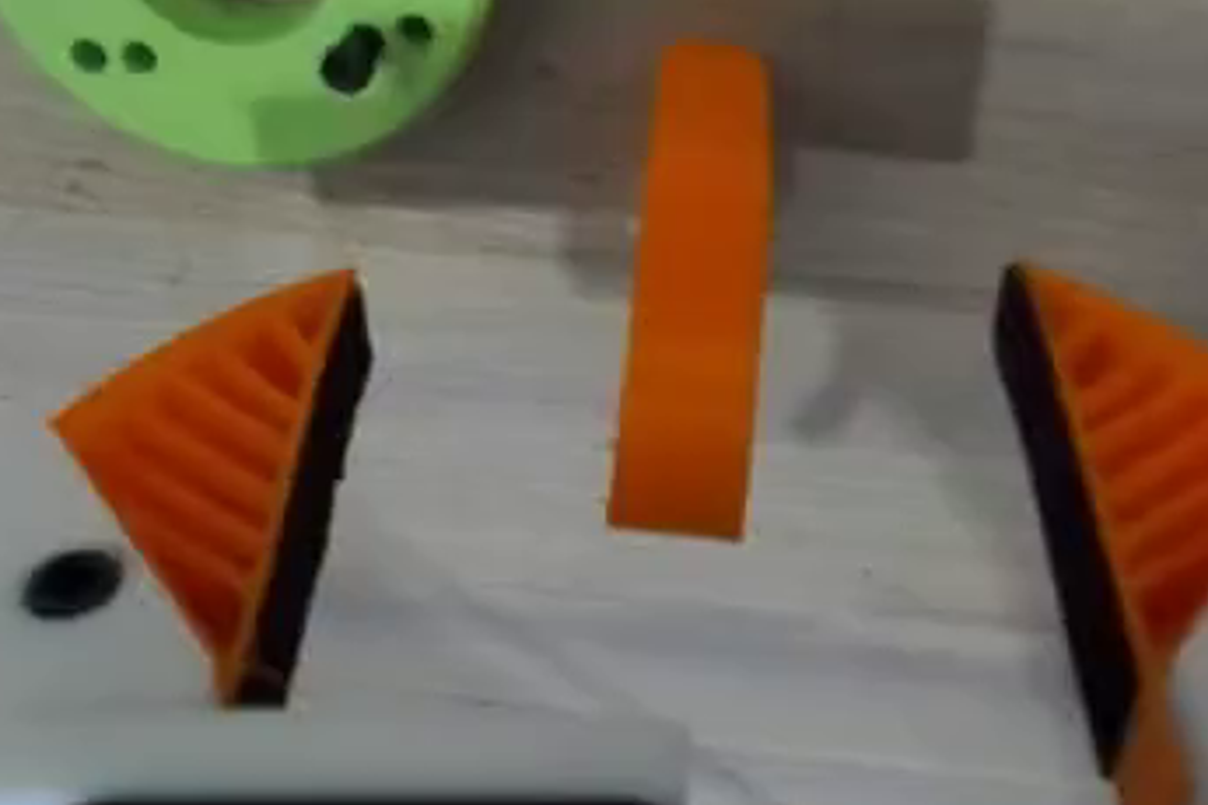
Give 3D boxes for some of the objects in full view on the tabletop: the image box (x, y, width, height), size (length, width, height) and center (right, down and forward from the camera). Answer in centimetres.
- orange plastic block: [609, 42, 165, 497]; [4.1, 1.9, 8.7]; [1.5, -2.6, 20.5] cm

